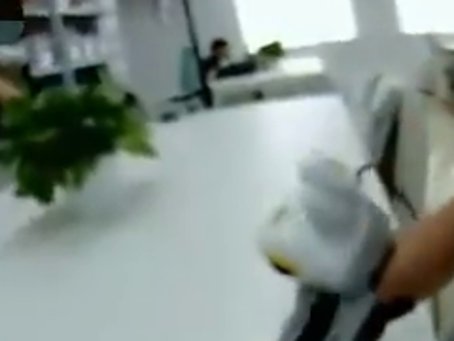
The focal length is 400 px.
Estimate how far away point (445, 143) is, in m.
2.917
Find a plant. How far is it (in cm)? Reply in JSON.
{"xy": [55, 135], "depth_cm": 77.1}
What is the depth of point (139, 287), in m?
0.565
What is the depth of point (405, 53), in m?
4.151
